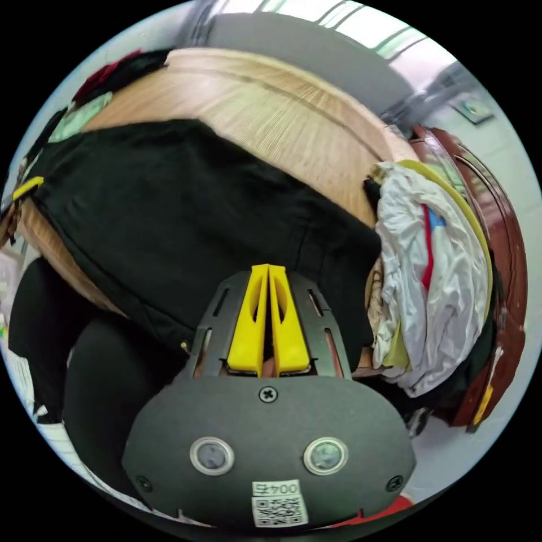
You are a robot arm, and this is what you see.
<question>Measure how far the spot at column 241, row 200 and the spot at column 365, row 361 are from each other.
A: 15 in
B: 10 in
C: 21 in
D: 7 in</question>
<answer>A</answer>
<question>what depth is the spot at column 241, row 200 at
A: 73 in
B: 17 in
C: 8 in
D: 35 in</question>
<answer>C</answer>
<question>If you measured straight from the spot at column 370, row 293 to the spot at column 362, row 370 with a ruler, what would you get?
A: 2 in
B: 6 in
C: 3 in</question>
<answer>B</answer>
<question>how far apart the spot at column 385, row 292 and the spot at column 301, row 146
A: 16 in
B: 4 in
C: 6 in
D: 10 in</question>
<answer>A</answer>
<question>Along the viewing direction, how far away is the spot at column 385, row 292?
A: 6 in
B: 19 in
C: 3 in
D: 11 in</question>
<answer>D</answer>
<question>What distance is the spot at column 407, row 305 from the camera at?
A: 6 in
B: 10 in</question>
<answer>B</answer>
